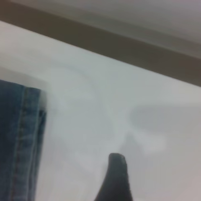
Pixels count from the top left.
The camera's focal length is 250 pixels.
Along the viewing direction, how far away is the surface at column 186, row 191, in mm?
Around 288 millimetres

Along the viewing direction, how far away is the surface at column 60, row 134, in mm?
Around 306 millimetres

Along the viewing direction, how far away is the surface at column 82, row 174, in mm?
Around 297 millimetres

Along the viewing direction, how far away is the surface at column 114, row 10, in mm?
Around 340 millimetres

